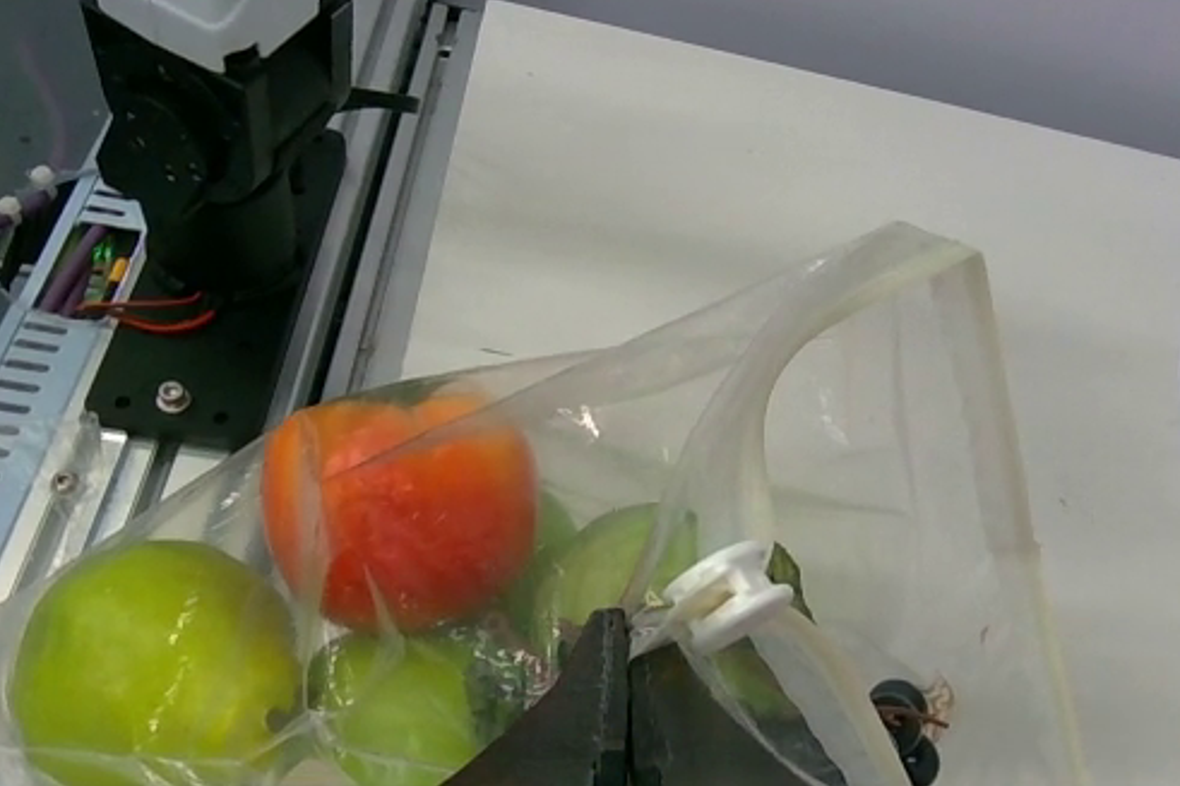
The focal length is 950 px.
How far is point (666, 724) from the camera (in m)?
0.10
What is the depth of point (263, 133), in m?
0.34
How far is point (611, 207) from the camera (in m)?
0.52
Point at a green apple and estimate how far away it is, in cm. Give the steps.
Position in the image: (157, 664)
Edge pixels: (13, 667), (296, 667)
Span in the image = 296 - 13 = 283 px
Real span: about 6.9 cm
Depth = focal length * real span / span in the image = 950 * 6.9 / 283 = 23.2 cm
